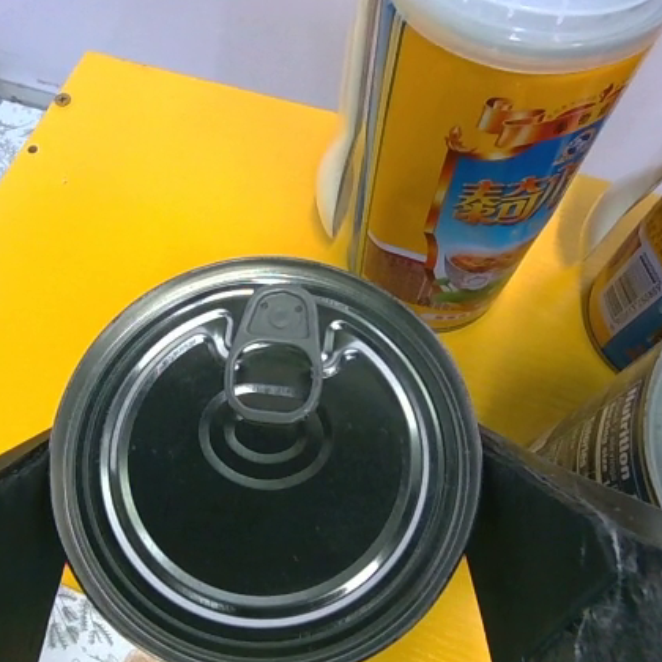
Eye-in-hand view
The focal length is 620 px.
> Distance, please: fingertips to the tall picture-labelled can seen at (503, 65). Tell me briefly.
About 9.5 centimeters straight-line.
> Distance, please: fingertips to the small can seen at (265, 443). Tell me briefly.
About 4.0 centimeters straight-line.
